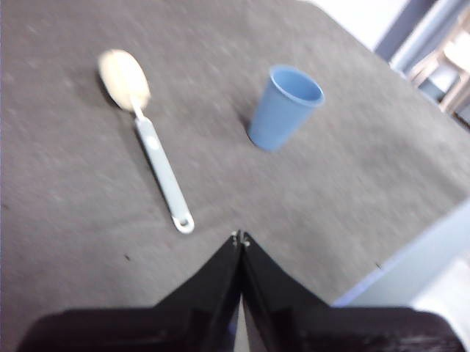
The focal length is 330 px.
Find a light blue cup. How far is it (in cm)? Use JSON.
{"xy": [292, 103], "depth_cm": 44.8}
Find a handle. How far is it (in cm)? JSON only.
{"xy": [181, 216], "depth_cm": 36.6}
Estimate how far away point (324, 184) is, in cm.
51.6
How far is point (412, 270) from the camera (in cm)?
46.6
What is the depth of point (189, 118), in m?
0.50
